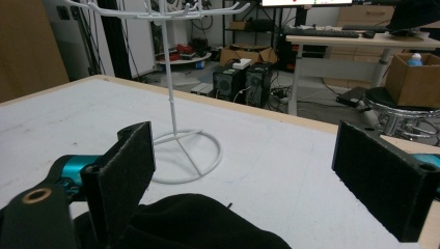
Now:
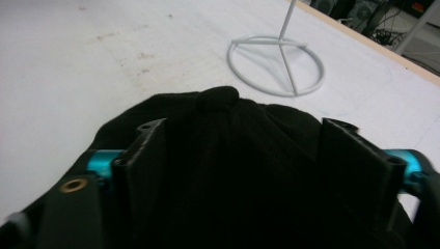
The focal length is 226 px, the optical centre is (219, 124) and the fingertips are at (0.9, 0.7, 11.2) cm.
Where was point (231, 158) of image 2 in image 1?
out of view
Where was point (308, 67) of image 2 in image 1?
[208, 147]
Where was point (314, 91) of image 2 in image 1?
[217, 166]
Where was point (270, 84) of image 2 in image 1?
[178, 174]
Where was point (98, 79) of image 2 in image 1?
out of view
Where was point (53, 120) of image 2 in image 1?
out of view
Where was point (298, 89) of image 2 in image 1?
[201, 170]
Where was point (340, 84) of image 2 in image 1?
[236, 152]
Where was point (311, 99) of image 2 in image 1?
[216, 173]
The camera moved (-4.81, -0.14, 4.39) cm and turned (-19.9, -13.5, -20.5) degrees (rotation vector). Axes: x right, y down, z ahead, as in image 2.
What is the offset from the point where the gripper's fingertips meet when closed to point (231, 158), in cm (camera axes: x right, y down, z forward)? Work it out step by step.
Match in image 1: out of view, so can't triangulate
Estimated depth: about 12.6 cm
Right of the camera = (x - centre x) * depth / focal length = (231 - 219) * 12.6 / 226 = 0.7 cm
Down from the camera = (y - centre y) * depth / focal length = (158 - 124) * 12.6 / 226 = 1.9 cm
Offset = (right, down, depth) - fingertips = (0.7, 1.9, 12.6) - (0.9, 0.7, 11.2) = (-0.2, 1.2, 1.4) cm
If I closed now, would that point be between the fingertips? maybe
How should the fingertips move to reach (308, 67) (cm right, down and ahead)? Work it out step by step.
Match in image 1: (208, 147)
Lens distortion: small
Corrected for the turn = (208, 147) rotated by (19.9, 13.5, 20.5) degrees = (268, 73)
Shift in x = 268 - 308 = -40 px
Pixels from centre = 268 - 219 = 49 px
Depth = (focal length * move right - pixels from centre * move ahead) / shift = (226 * (-4.81) - 49 * 4.39) / (-40) = (-1087.06 - 215.11) / (-40) = -1302.17 / (-40) = 32.6 cm
Right of the camera = (x - centre x) * depth / focal length = (308 - 219) * 32.6 / 226 = 12.8 cm
Down from the camera = (y - centre y) * depth / focal length = (67 - 124) * 32.6 / 226 = -8.2 cm
Offset = (right, down, depth) - fingertips = (12.8, -8.2, 32.6) - (0.9, 0.7, 11.2) = (11.9, -8.9, 21.4) cm
If I closed now, would that point be between the fingertips? no
